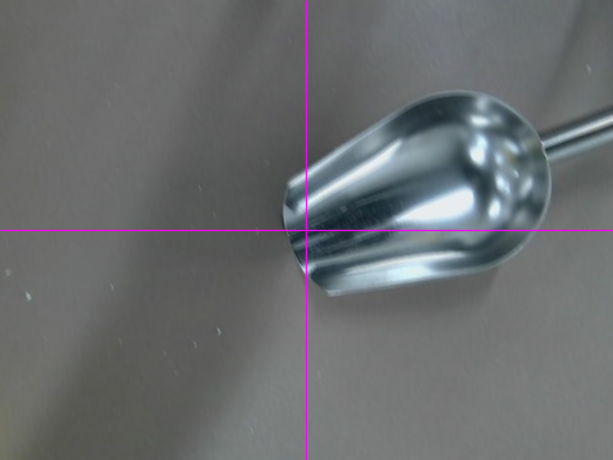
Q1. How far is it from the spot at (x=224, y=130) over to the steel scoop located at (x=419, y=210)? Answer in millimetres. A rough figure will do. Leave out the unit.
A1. 128

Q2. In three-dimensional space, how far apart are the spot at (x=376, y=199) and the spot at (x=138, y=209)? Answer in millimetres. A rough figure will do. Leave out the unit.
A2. 144

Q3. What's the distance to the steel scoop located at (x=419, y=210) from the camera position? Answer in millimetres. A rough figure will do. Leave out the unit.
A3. 317

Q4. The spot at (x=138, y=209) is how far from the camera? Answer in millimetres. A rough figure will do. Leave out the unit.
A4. 347

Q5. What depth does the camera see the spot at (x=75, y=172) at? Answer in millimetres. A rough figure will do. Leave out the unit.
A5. 349

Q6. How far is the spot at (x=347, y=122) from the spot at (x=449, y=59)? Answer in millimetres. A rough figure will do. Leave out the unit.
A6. 74

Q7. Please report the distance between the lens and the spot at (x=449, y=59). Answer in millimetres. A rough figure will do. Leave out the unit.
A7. 346

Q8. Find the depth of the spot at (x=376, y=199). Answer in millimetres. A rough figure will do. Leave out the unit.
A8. 320

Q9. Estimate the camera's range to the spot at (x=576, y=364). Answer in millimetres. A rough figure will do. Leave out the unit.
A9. 333

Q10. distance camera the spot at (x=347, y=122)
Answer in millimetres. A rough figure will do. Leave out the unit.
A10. 346

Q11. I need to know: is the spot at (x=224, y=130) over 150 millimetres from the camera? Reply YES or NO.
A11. YES

